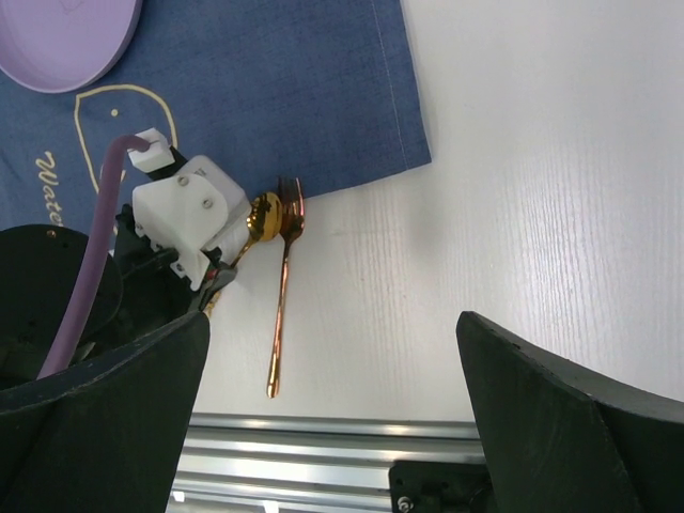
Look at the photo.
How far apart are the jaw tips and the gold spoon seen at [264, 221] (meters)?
0.234 metres.

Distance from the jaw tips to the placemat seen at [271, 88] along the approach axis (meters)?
0.263 metres.

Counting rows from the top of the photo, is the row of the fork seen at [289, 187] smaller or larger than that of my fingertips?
Smaller.

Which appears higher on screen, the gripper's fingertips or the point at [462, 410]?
The gripper's fingertips.

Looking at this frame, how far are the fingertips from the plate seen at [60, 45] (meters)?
0.444 metres.

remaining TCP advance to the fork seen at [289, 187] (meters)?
0.204 metres.

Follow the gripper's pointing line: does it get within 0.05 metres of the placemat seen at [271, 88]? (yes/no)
No.

